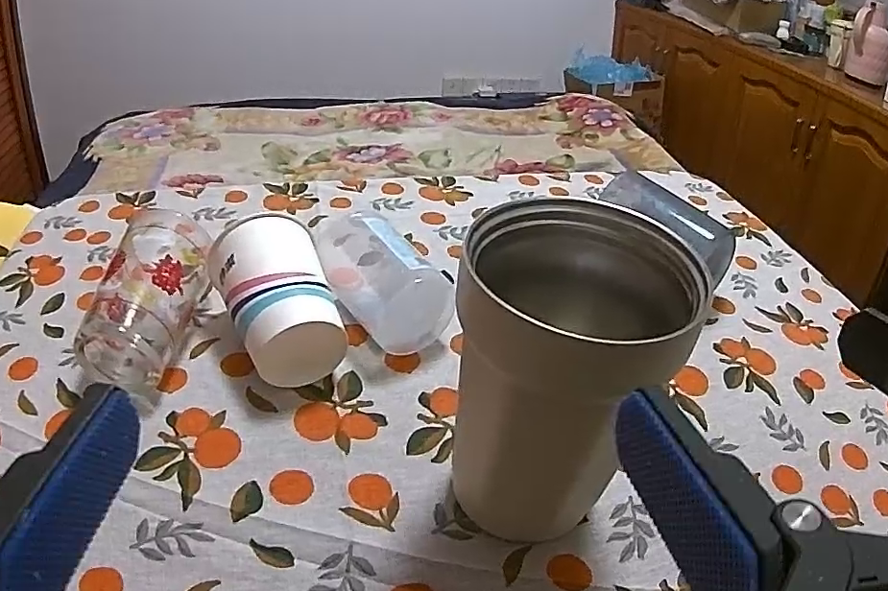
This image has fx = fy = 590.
Question: teleop here, will the paper cup near [264, 263] fit between the pads at 20 millimeters open? (Y/N)
Answer: N

Question: Please tell me the depth of the paper cup near [264, 263] as seen from the camera. I need it in millimetres. Leave out the unit.
Answer: 319

Question: Guess the length of the paper cup near [264, 263]. I need it in millimetres. Leave out the unit.
Answer: 100

